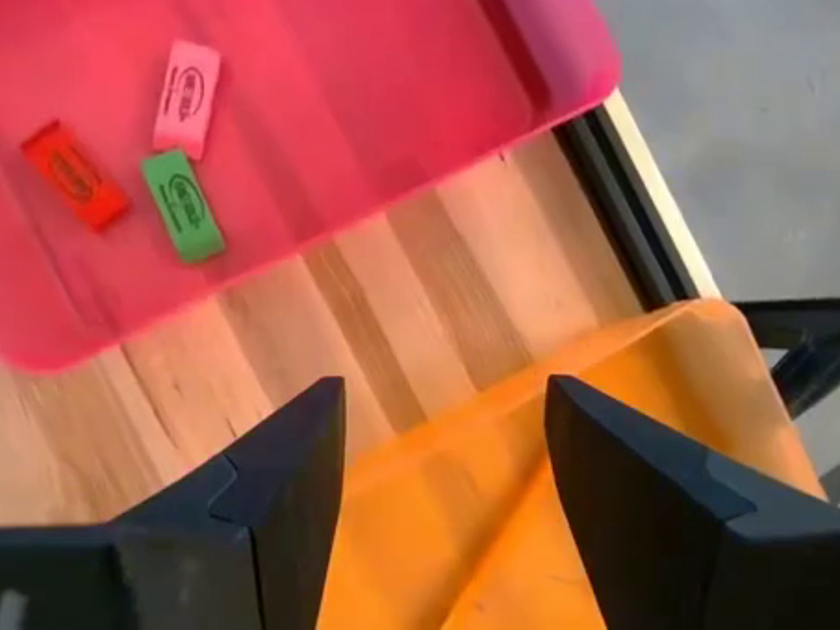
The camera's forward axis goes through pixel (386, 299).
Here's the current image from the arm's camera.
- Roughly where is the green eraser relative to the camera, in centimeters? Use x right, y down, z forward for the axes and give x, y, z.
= (-10.0, -5.4, 26.4)
